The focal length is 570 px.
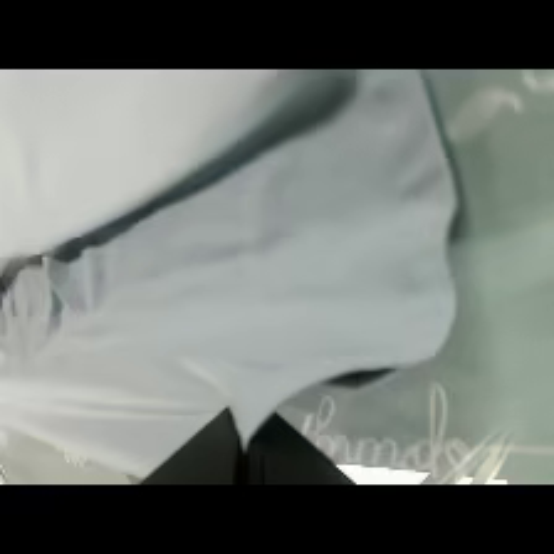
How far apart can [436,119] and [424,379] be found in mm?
107

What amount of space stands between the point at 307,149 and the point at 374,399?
0.392 feet

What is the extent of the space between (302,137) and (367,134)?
0.03 metres

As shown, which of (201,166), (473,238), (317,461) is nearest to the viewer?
(317,461)

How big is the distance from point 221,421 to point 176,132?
0.18 meters

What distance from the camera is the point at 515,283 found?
0.654 feet

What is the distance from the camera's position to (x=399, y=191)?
0.22 metres

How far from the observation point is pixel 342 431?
290 mm

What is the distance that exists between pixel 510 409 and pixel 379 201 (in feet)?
0.32

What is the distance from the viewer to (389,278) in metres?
0.24

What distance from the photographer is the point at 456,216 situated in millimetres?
207

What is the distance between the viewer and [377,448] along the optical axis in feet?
0.91

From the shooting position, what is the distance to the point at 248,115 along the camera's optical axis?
0.26 m

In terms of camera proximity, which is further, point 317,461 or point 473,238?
point 473,238

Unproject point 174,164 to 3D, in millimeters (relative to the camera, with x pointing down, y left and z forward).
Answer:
(-79, 37, 314)

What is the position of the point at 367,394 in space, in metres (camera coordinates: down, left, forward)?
(0.041, -0.060, 0.270)

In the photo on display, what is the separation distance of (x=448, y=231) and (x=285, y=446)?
0.362 feet

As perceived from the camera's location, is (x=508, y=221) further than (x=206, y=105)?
No

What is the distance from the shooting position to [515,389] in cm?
21.4

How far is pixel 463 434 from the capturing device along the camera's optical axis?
0.783 ft

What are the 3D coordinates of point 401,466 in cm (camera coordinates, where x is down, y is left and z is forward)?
(7.5, -7.6, 26.9)

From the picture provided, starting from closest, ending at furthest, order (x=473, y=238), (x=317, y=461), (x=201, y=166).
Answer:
(x=317, y=461) < (x=473, y=238) < (x=201, y=166)

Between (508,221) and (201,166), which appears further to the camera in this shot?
(201,166)
